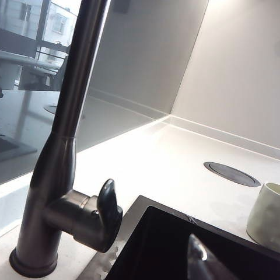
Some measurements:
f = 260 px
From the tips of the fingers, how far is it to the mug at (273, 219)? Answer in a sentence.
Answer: The straight-line distance between the gripper tips and the mug at (273, 219) is 17.4 inches.
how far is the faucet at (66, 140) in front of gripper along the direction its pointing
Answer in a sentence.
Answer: In the pointing direction, the distance still to close between the jaws and the faucet at (66, 140) is 5.6 inches.
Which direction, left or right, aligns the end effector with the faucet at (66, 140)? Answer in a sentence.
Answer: Compared with the jaws, the faucet at (66, 140) is off to the left.
